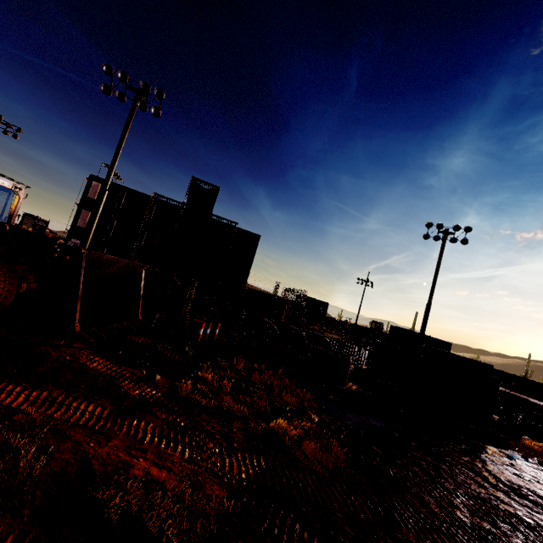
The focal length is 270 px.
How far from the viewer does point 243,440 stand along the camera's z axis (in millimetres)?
5637

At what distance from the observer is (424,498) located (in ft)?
18.0

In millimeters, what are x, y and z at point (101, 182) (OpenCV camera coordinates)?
(-22478, -11715, 35875)

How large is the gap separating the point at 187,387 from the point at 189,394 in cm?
19

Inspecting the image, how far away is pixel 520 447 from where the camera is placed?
10.9m

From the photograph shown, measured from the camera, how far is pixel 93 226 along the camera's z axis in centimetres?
1322

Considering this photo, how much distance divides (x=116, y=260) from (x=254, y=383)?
6.18 metres

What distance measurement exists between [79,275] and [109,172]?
8.42 metres

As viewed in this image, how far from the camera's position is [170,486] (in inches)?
148

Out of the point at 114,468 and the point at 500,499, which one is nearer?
the point at 114,468

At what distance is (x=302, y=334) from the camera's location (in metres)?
15.5

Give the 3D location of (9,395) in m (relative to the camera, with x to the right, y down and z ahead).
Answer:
(-4.59, 2.18, 4.77)

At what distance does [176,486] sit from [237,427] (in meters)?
2.42

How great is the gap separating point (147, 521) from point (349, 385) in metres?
11.5

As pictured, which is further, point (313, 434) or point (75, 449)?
point (313, 434)

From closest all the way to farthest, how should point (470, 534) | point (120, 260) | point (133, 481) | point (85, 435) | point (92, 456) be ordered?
point (133, 481) < point (92, 456) < point (85, 435) < point (470, 534) < point (120, 260)

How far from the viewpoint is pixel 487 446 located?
32.6 feet

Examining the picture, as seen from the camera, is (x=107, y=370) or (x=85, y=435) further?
(x=107, y=370)

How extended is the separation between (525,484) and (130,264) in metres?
13.4

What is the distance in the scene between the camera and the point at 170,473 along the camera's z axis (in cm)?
404

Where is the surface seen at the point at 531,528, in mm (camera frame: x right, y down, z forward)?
(5249, 5181, 5480)

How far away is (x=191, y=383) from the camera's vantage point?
7172 mm

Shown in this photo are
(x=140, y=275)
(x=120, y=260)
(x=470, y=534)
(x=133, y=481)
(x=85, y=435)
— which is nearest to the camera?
(x=133, y=481)
